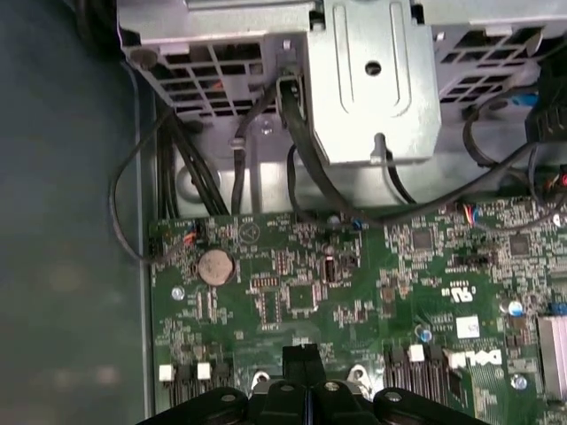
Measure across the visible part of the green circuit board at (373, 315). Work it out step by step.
Real size ≈ 23.0 cm
Edge pixels: (151, 315), (543, 315)
Size in pixels = 543 − 151 = 392 px
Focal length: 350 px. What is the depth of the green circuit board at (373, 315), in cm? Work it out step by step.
Distance = focal length × real size ÷ size in pixels = 350 × 23.0 ÷ 392 = 20.5 cm
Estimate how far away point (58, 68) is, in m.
0.138
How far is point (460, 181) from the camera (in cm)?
22.4
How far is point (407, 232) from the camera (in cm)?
20.9
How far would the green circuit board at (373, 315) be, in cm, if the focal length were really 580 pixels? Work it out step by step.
Distance = focal length × real size ÷ size in pixels = 580 × 23.0 ÷ 392 = 34.0 cm
